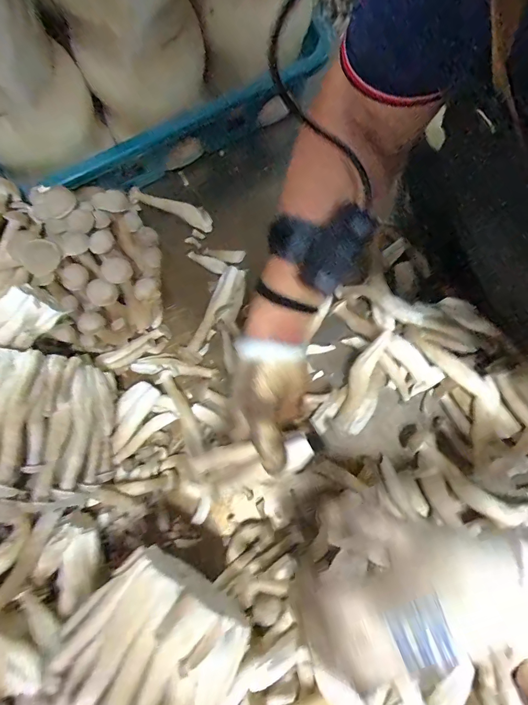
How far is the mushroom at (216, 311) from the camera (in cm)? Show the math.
Edge pixels: (244, 270), (194, 363)
True size ≈ 12.6 cm
Size in pixels = sqrt((244 - 194)^2 + (363 - 270)^2) = 106 px
Focal length ≈ 380 px
Distance = focal length * true size / size in pixels = 380 * 12.6 / 106 = 45.2 cm
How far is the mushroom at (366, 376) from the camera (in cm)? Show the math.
Edge pixels: (388, 330), (354, 434)
True size ≈ 12.5 cm
Size in pixels = sqrt((388 - 354)^2 + (434 - 330)^2) = 109 px
Distance = focal length * true size / size in pixels = 380 * 12.5 / 109 = 43.6 cm
